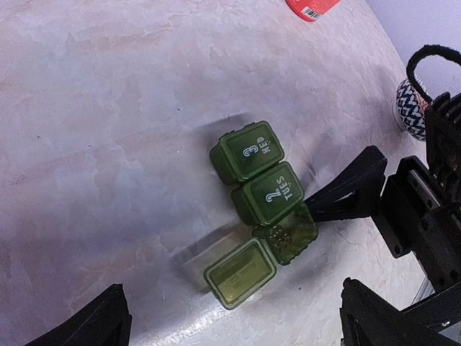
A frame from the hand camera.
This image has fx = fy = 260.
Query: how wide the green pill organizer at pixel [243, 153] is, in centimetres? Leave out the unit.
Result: 2.8
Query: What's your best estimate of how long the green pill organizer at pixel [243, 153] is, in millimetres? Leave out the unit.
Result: 43
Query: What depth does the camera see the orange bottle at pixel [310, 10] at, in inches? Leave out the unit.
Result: 10.1
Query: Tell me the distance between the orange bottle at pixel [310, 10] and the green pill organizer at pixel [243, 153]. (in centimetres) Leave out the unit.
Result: 23.3
